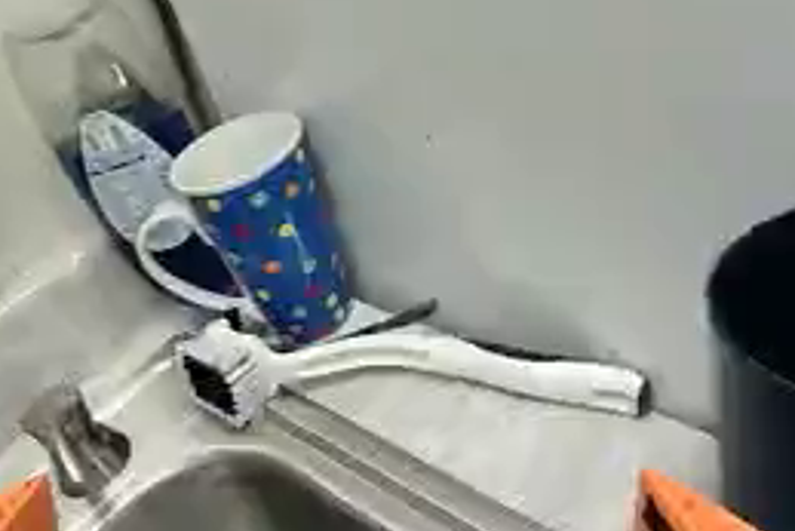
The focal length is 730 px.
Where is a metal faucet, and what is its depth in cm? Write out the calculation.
Position in the image: (87, 452)
Endpoints: (32, 403), (112, 483)
Size in pixels = √((112 - 32)² + (483 - 403)²) = 113 px
Real size ≈ 7.3 cm
Distance from the camera = focal length × real size / size in pixels = 730 × 7.3 / 113 = 47.2 cm
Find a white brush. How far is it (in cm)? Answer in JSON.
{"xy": [231, 372], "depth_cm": 45.6}
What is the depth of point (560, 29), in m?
0.295
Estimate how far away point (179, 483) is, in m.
0.479
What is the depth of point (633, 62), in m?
0.282
